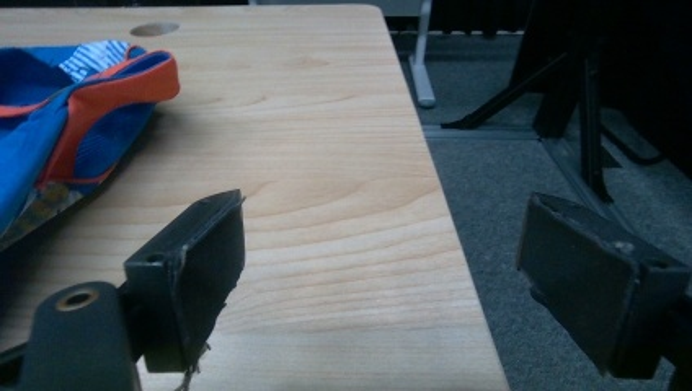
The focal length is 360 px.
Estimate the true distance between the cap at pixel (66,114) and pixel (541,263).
~16.8 cm.

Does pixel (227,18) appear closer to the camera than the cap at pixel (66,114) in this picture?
No.

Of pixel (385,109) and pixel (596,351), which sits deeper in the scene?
Pixel (385,109).

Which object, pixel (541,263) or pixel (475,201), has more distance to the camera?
Pixel (475,201).

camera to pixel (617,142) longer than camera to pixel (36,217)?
Yes.

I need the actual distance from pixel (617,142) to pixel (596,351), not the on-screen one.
~143.5 cm.

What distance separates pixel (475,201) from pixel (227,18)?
~84.1 cm.

